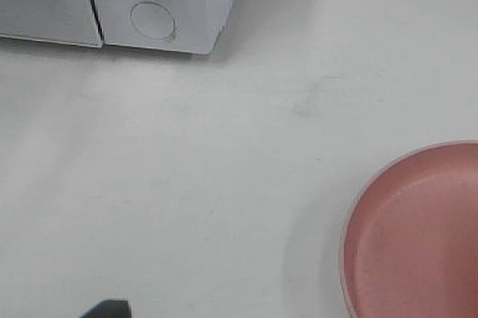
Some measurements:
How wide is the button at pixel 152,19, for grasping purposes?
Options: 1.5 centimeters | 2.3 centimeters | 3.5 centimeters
3.5 centimeters
